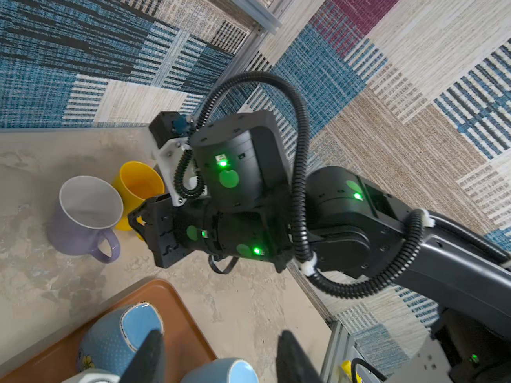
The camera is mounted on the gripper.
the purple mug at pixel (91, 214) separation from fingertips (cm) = 43
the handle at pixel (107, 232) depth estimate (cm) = 38
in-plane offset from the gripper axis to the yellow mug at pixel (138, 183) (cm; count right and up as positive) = -17, -12
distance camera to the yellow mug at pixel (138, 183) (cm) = 50
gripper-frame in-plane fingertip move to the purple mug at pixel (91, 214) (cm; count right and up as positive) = -23, -14
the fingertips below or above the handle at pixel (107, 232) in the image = below
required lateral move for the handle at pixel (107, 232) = left
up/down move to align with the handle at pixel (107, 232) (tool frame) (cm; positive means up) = -13
